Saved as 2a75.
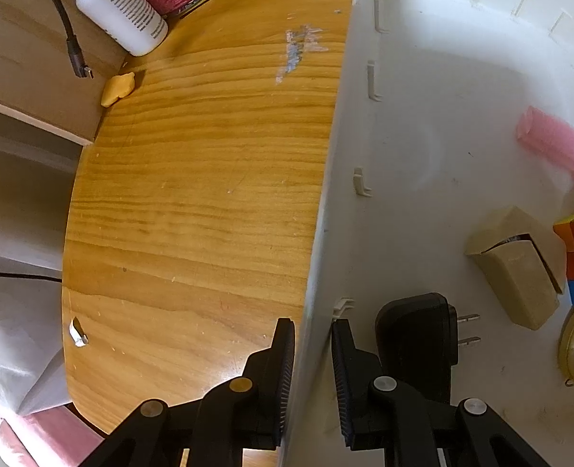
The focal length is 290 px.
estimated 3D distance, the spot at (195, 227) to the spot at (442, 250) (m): 0.141
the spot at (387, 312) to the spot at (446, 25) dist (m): 0.197
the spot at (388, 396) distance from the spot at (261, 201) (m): 0.123
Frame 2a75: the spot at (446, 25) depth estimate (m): 0.145
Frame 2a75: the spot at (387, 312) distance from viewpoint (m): 0.123
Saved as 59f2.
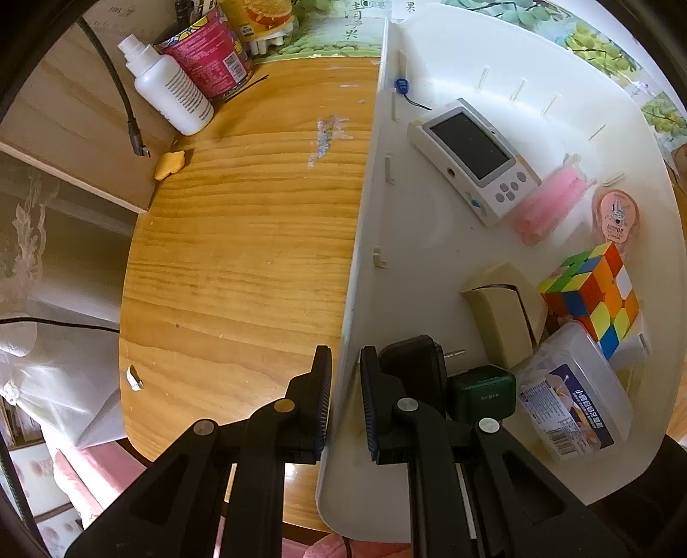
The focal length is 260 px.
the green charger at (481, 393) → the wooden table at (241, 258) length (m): 0.175
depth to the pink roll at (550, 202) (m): 0.134
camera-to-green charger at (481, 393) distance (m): 0.114
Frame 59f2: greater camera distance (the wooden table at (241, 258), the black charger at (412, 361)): wooden table
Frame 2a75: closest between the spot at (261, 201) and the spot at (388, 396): spot at (388, 396)
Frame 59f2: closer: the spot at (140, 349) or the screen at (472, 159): screen at (472, 159)
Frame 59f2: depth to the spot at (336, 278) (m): 0.170
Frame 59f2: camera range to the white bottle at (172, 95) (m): 0.144
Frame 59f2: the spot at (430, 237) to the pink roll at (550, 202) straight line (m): 0.095
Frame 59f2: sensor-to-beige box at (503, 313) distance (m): 0.129
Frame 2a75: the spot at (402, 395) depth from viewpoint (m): 0.066
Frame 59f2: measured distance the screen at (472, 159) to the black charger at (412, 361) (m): 0.129
